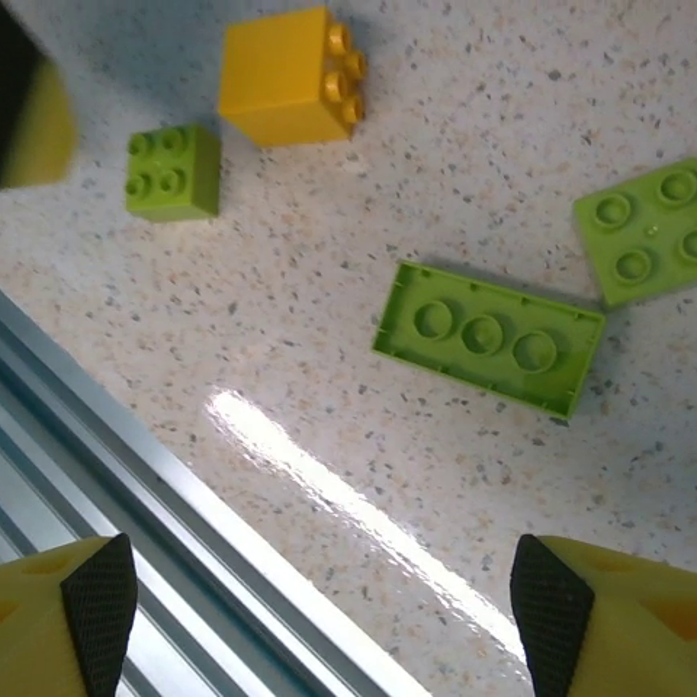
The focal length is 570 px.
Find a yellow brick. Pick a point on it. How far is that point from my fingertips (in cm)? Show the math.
Where the fingertips would meet: pixel (322, 565), depth ≈ 9.3 cm
Yellow brick: pixel (294, 68), depth ≈ 18.3 cm
Ahead = object depth - fingertip depth = 18.3 - 9.3 = 9.0 cm
Right of the fingertips ≈ -0.8 cm
Down from the fingertips ≈ -12.7 cm
Total distance = sqrt(ahead^2 + right^2 + down^2) = sqrt(9.0^2 + (-0.8)^2 + (-12.7)^2) = 15.6 cm
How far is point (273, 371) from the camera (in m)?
0.215
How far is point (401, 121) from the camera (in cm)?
20.1
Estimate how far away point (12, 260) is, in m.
0.276
